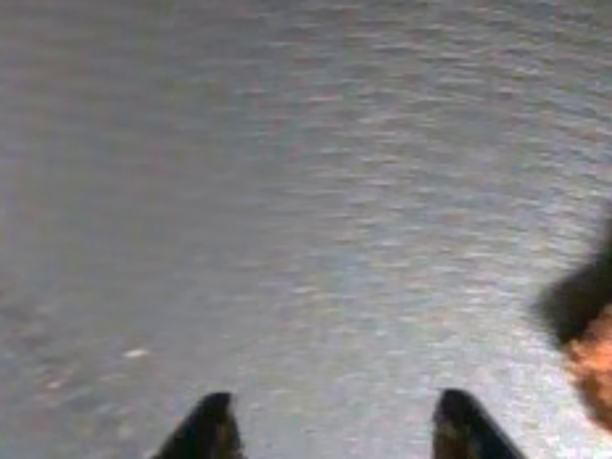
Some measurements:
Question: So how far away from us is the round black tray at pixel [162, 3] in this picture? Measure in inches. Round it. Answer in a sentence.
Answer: The distance between the lens and the round black tray at pixel [162, 3] is 6 in.

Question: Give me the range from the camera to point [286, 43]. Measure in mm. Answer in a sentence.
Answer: The estimated depth of point [286, 43] from the camera is 158 mm.

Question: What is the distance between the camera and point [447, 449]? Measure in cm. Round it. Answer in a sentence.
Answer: The estimated depth of point [447, 449] from the camera is 9 cm.

